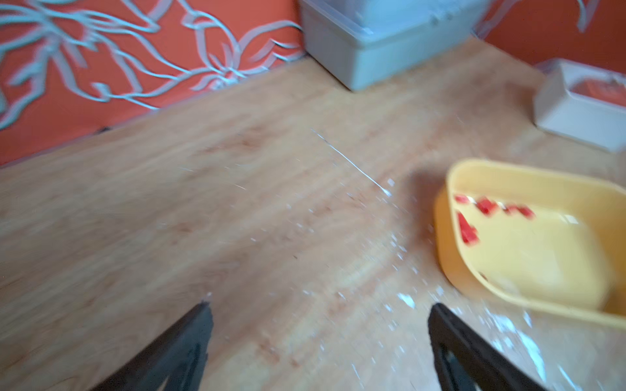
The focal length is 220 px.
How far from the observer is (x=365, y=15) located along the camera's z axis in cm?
34.5

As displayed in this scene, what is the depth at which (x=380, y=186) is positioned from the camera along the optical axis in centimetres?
34.2

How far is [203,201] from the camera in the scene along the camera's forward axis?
315 millimetres

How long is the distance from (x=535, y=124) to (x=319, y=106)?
1.405ft

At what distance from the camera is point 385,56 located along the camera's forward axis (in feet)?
1.330

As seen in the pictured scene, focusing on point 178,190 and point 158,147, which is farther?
point 158,147

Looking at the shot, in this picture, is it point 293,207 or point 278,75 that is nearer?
point 293,207

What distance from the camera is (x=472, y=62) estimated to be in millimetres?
537

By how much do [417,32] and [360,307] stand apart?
44.5 cm

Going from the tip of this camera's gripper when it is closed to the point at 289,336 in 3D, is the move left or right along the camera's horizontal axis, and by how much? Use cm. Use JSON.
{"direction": "left", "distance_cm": 3.0}

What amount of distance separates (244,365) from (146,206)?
236mm

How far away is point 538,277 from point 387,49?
1.289ft

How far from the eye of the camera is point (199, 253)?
277 millimetres

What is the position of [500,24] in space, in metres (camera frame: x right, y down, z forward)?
(0.518, -0.433, 0.614)

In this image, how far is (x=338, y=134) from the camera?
39.5 centimetres

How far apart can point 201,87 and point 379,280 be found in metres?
0.476

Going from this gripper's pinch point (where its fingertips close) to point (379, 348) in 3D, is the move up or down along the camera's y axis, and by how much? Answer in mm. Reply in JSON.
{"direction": "down", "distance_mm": 111}

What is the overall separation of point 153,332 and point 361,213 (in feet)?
0.908

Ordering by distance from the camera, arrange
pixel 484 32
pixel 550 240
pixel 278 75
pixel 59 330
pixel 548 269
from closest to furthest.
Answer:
pixel 59 330, pixel 548 269, pixel 550 240, pixel 278 75, pixel 484 32

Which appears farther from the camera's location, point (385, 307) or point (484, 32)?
point (484, 32)

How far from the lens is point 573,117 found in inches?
15.02

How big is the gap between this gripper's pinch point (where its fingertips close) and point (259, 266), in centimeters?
19.5

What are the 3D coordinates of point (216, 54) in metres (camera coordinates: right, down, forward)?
(-0.198, -0.249, 0.433)

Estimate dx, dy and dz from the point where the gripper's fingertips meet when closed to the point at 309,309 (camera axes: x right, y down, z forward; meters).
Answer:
(-0.007, 0.079, 0.157)

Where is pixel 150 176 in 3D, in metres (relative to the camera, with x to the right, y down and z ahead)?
(-0.252, -0.018, 0.333)

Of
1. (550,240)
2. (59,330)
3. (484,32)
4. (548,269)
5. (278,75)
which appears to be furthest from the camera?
(484,32)

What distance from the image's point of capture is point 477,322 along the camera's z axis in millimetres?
252
